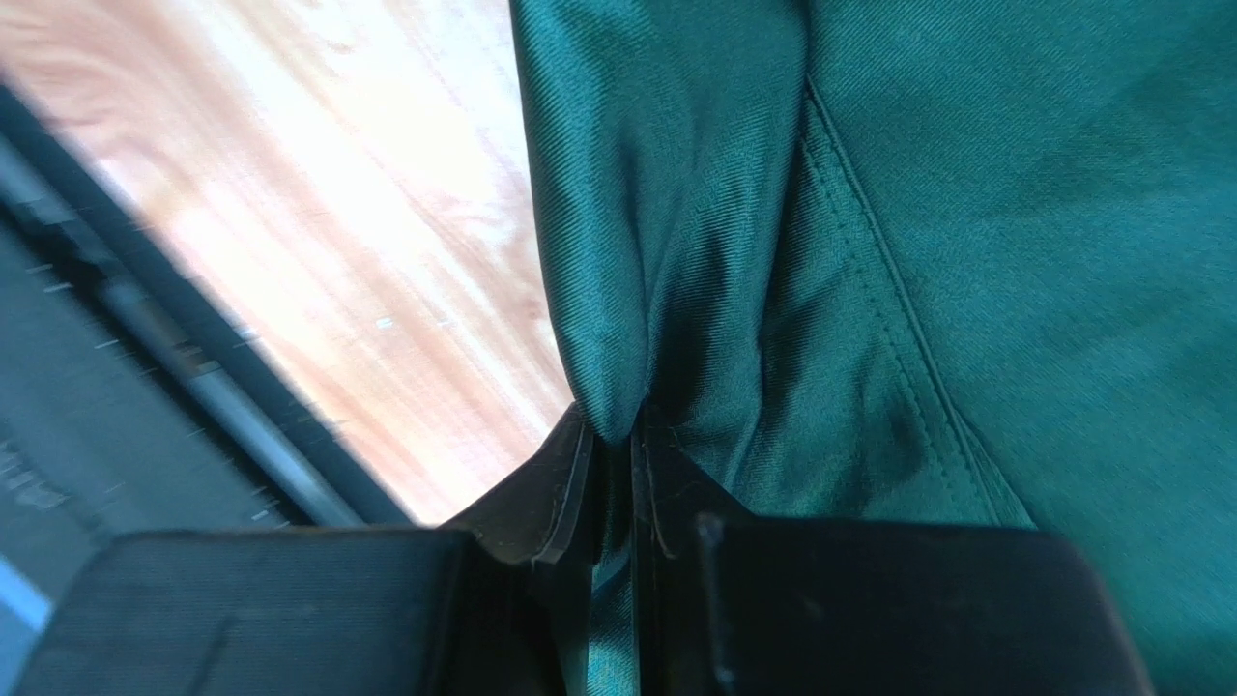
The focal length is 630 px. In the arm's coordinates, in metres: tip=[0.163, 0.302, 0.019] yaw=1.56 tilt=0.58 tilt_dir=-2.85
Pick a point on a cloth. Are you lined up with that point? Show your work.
Cloth: at (886, 199)
Where the gripper would land: (615, 402)
Gap right in the picture ≈ 0.057 m
Gap up in the picture ≈ 0.051 m
Picture right, in the arm's axes = (cos(yaw), sin(yaw)) = (cos(1.56), sin(1.56)) = (0.011, 1.000)
Picture up, in the arm's axes = (-sin(yaw), cos(yaw)) = (-1.000, 0.011)
Move = gap right · picture right + gap up · picture up = 0.057 · (0.011, 1.000) + 0.051 · (-1.000, 0.011) = (-0.050, 0.058) m
Target = tip + move = (0.163, 0.302) + (-0.050, 0.058) = (0.113, 0.360) m
Distance to move = √((-0.050)² + 0.058²) = 0.077 m
Lined up (within 0.02 m)? 0.077 ≥ 0.02, so no
